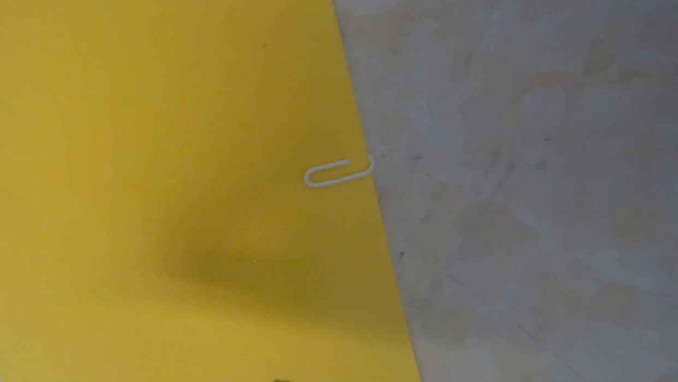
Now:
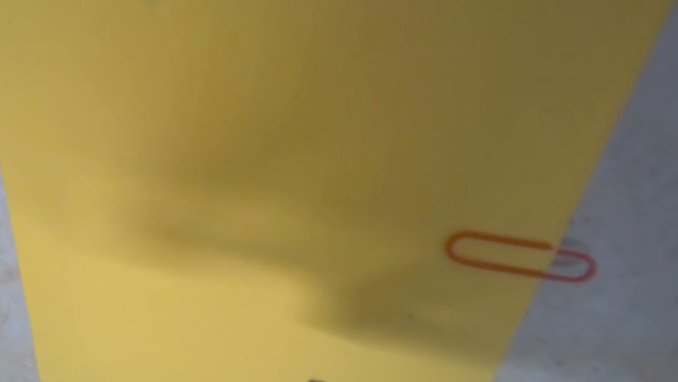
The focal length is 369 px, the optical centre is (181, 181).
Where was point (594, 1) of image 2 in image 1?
out of view
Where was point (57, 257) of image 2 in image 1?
out of view
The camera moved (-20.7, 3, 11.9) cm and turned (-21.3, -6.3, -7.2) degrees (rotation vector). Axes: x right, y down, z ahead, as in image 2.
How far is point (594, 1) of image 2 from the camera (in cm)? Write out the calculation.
Match in image 1: out of view, so can't triangulate
Depth ≈ 6.6 cm
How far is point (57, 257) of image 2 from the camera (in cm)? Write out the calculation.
Match in image 1: out of view, so can't triangulate
Depth ≈ 12.9 cm
